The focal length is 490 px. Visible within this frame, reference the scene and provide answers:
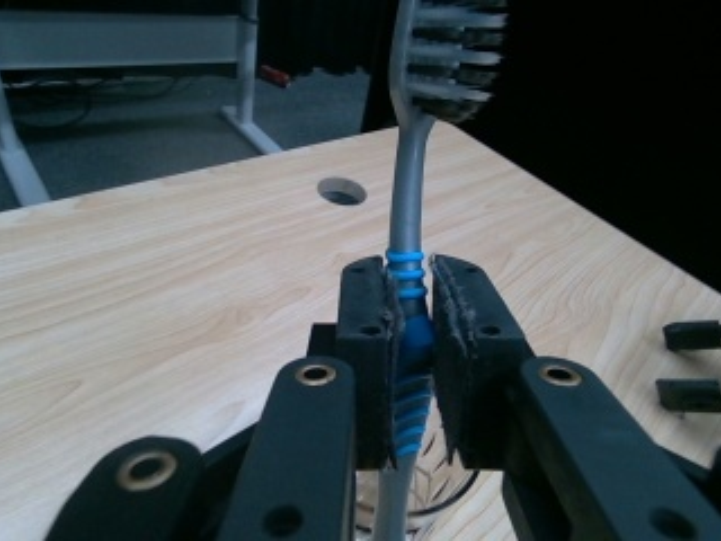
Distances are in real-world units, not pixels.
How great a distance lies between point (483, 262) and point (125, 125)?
1611 mm

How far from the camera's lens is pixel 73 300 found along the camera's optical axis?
0.32 m

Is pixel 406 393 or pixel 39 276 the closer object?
pixel 406 393

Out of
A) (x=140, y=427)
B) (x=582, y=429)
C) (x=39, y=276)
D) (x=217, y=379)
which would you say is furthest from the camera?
(x=39, y=276)

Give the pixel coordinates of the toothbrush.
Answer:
(408, 201)

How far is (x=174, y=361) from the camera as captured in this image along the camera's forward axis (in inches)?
11.84

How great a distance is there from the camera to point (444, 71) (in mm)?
82

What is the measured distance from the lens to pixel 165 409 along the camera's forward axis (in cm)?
27.7

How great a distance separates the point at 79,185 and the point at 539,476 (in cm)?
157.7

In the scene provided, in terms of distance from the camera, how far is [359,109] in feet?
7.14

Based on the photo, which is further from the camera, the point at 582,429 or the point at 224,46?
the point at 224,46

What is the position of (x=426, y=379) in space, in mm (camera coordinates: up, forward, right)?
(-22, 99, 13)

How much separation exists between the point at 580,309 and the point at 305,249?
24.3 centimetres

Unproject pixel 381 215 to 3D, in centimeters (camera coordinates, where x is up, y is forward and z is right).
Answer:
(5.2, 46.5, 2.0)

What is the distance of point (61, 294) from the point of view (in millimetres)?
319

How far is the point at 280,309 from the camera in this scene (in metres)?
0.35

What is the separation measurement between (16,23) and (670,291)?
1.54 m

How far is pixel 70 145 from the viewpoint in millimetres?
1517
